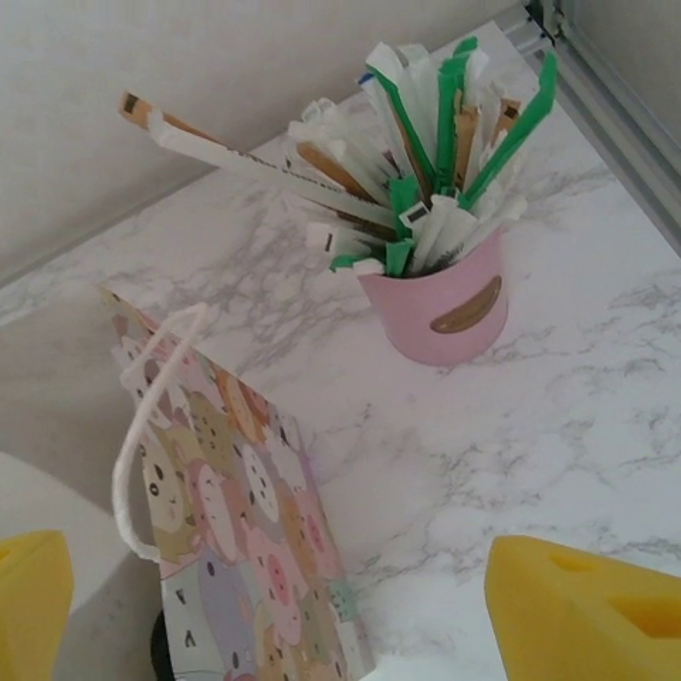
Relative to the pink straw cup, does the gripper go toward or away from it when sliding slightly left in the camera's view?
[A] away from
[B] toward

A

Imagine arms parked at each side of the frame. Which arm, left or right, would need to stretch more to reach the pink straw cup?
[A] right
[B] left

B

